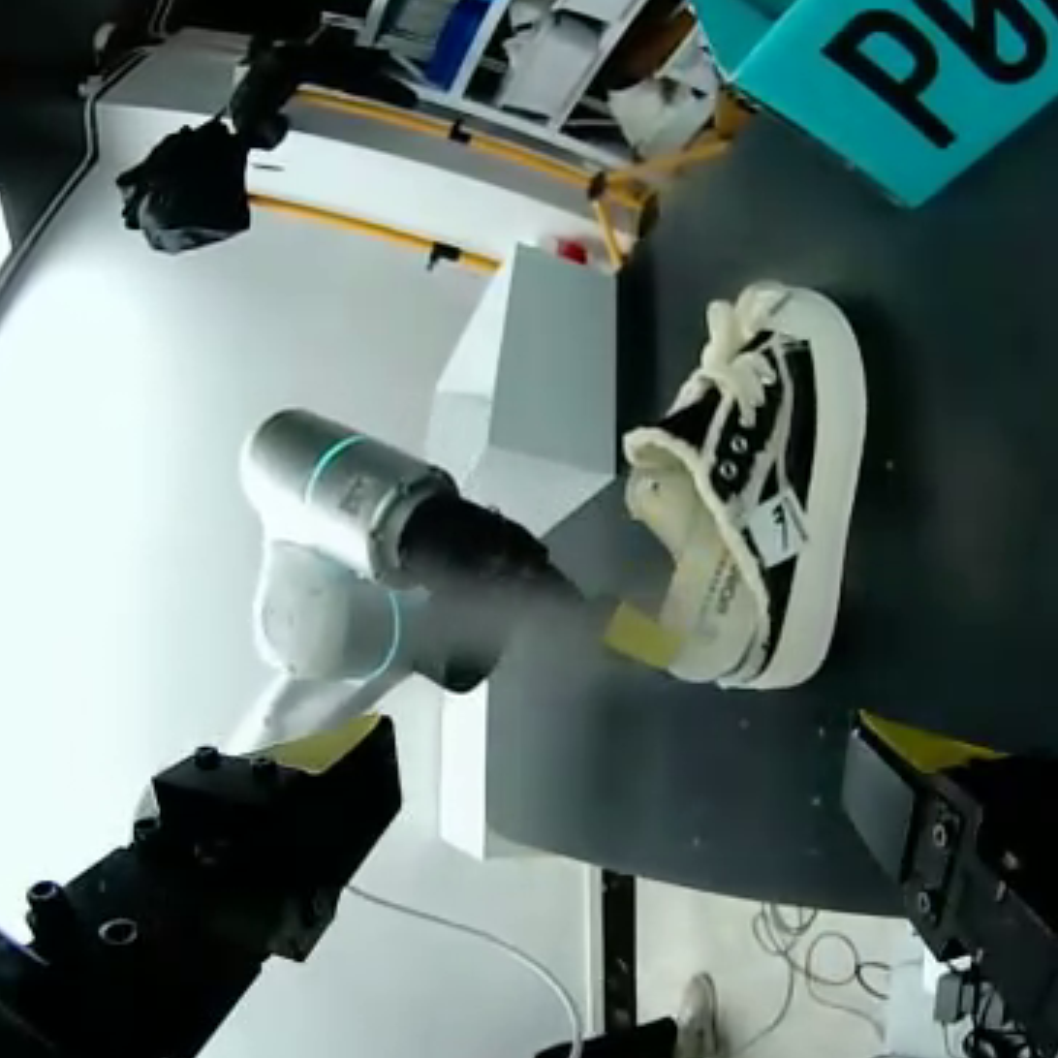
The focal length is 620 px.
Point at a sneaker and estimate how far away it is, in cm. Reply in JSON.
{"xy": [742, 478], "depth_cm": 32.8}
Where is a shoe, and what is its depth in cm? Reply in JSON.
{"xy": [696, 1021], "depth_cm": 120.9}
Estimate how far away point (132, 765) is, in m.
1.114
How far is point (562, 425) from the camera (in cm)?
62.6
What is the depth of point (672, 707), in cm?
46.5
